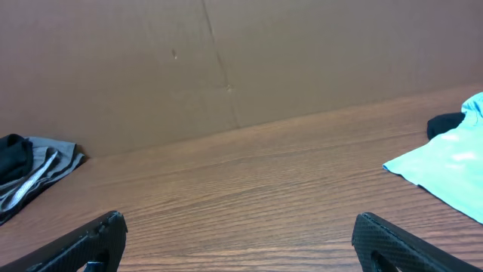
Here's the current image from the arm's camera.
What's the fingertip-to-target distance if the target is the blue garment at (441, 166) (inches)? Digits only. 14.5
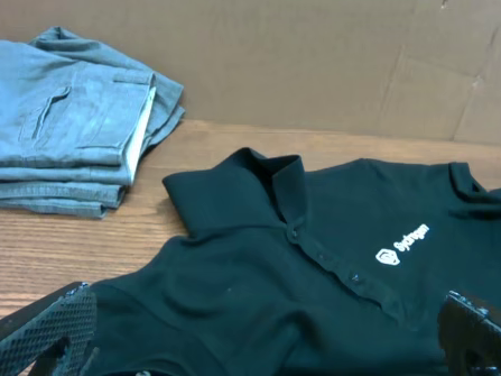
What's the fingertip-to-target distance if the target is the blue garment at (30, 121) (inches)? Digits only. 16.5
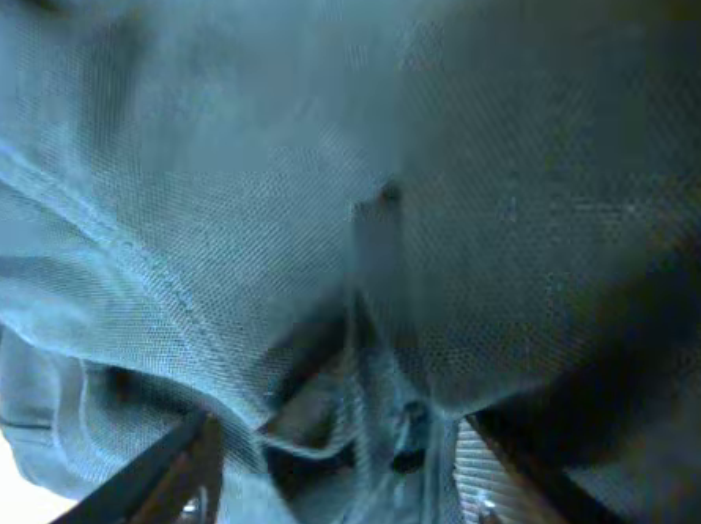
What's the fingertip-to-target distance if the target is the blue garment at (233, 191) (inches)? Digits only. 2.1
